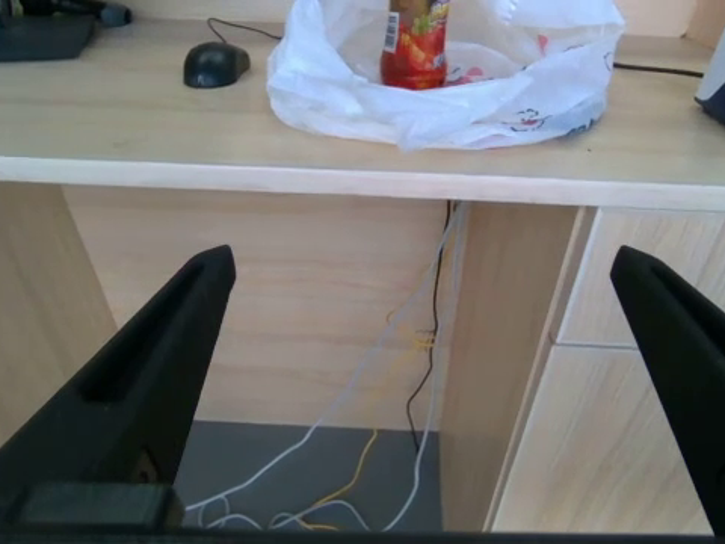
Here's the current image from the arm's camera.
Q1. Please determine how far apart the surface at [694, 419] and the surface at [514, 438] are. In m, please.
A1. Approximately 0.458 metres

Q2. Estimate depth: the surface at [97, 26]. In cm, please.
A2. Approximately 70.3 centimetres

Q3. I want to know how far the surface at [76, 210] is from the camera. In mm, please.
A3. Approximately 973 millimetres

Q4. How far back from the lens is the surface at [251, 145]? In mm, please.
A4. Approximately 374 millimetres

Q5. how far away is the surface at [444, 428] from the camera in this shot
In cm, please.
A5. Approximately 110.7 centimetres

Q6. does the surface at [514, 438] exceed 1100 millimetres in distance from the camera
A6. No

